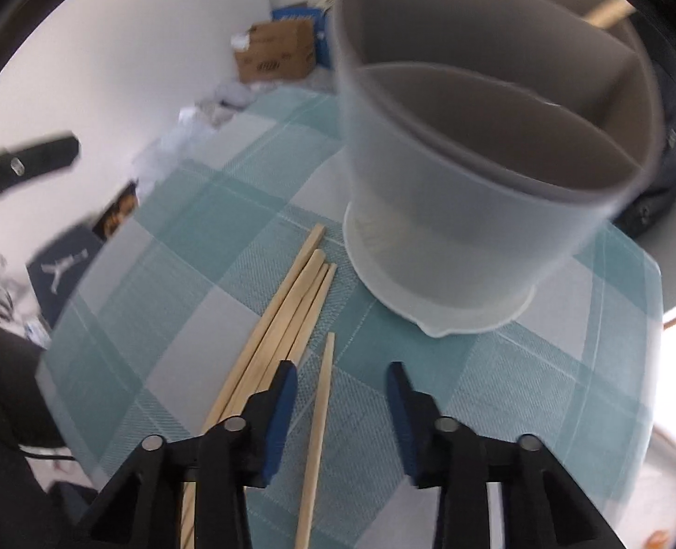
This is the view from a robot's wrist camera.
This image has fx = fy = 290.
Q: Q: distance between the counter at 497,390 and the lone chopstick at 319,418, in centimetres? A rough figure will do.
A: 9 cm.
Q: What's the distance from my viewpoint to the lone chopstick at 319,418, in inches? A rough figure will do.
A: 5 in.
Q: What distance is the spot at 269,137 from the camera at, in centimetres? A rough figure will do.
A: 21 cm.
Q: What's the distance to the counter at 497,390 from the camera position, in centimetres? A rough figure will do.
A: 12 cm.
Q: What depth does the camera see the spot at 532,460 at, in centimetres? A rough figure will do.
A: 5 cm.
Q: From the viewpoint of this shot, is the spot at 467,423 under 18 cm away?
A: Yes.
